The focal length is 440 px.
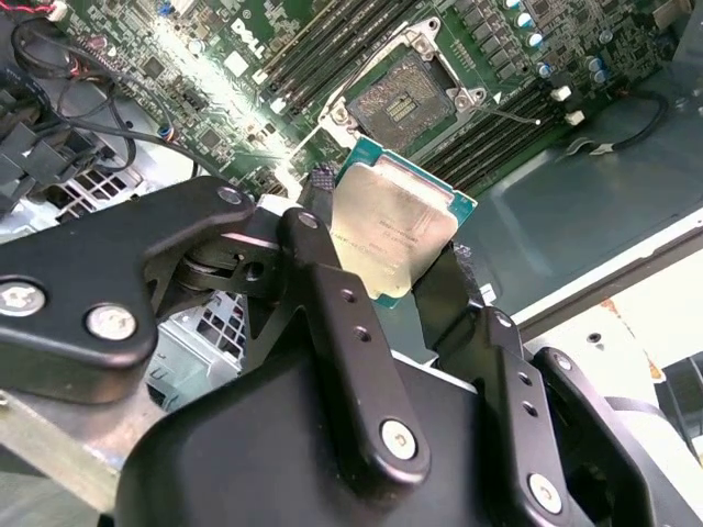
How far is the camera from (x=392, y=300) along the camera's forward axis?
0.530 feet

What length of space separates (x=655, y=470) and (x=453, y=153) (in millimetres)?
261

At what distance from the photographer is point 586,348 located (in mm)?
391

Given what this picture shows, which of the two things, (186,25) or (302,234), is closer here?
(302,234)

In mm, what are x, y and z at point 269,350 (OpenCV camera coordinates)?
(-17, 19, 94)

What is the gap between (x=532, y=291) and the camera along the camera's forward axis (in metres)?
0.224

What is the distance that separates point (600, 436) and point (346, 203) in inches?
3.62

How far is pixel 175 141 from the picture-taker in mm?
325

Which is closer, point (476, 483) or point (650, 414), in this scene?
point (476, 483)

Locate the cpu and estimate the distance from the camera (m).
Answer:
[394,228], 0.144 m

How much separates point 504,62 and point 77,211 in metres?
0.305

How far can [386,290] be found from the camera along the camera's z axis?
0.157 m

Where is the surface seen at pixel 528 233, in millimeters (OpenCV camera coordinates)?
(110, -17, 268)

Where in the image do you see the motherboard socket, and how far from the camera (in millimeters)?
(403, 101), 303 millimeters

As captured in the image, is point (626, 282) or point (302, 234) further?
point (626, 282)

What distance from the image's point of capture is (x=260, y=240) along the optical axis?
103 millimetres

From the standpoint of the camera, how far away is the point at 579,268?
0.703 ft

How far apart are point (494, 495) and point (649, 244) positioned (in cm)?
16.9

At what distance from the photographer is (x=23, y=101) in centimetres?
25.2
